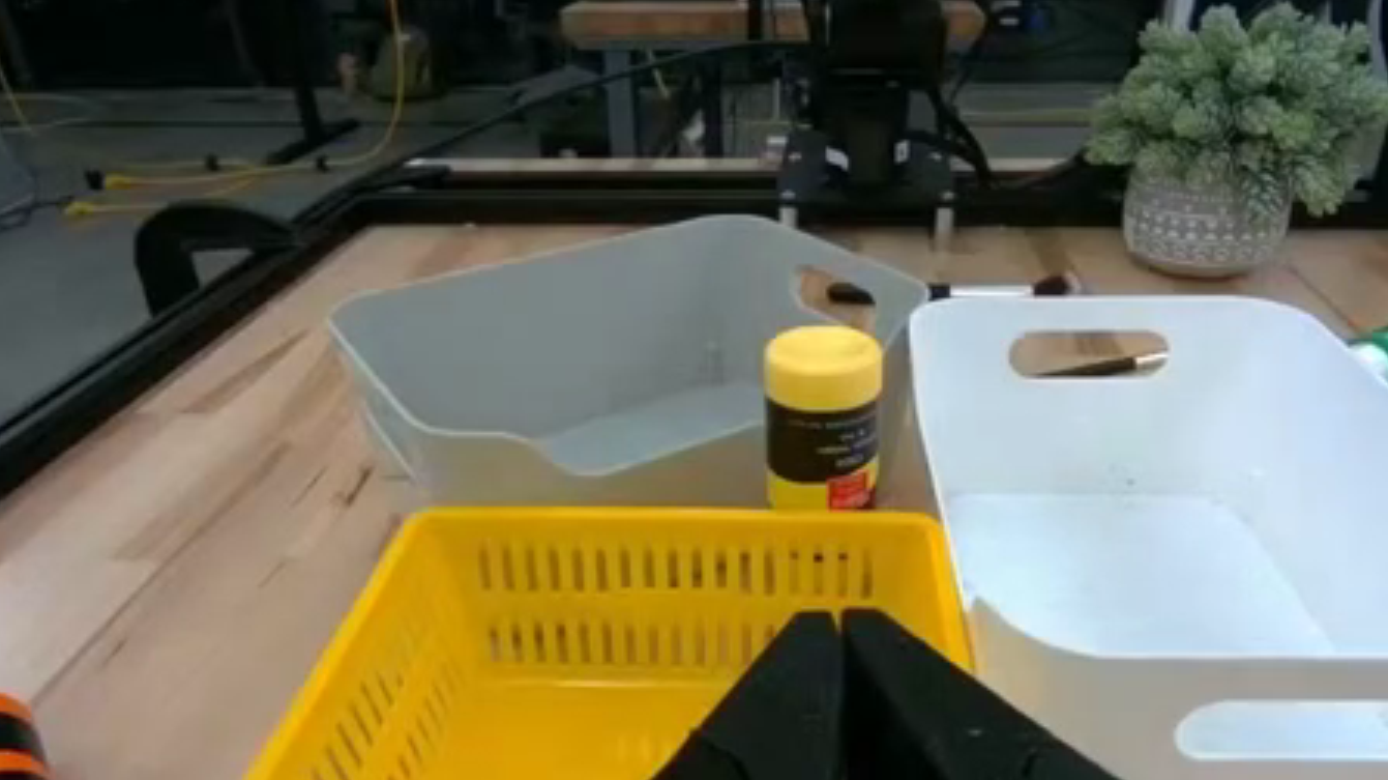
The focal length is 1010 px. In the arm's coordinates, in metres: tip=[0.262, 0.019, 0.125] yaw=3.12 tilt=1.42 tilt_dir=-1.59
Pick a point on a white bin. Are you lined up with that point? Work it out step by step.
White bin: pixel (1293, 616)
Where the gripper would land if lowered straight down: below the image
Error right in the image ≈ 0.161 m
Error up in the image ≈ 0.182 m
Image right, in the arm's axes = (cos(yaw), sin(yaw)) = (cos(3.12), sin(3.12)) = (-1.000, 0.022)
Image up, in the arm's axes = (-sin(yaw), cos(yaw)) = (-0.022, -1.000)
Move = error right × image right + error up × image up = 0.161 × (-1.000, 0.022) + 0.182 × (-0.022, -1.000) = (-0.165, -0.178) m
New position = tip + move = (0.262, 0.019) + (-0.165, -0.178) = (0.097, -0.159) m
Length of the move = √((-0.165)² + (-0.178)²) = 0.243 m
Lined up (within 0.02 m)? 0.243 ≥ 0.02, so no
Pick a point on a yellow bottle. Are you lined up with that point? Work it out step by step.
Yellow bottle: pixel (824, 362)
Where the gripper would land if lowered straight down: below the image
Error right in the image ≈ 0.006 m
Error up in the image ≈ 0.177 m
Image right, in the arm's axes = (cos(yaw), sin(yaw)) = (cos(3.12), sin(3.12)) = (-1.000, 0.022)
Image up, in the arm's axes = (-sin(yaw), cos(yaw)) = (-0.022, -1.000)
Move = error right × image right + error up × image up = 0.006 × (-1.000, 0.022) + 0.177 × (-0.022, -1.000) = (-0.010, -0.177) m
New position = tip + move = (0.262, 0.019) + (-0.010, -0.177) = (0.252, -0.158) m
Length of the move = √((-0.010)² + (-0.177)²) = 0.177 m
Lined up (within 0.02 m)? 0.177 ≥ 0.02, so no
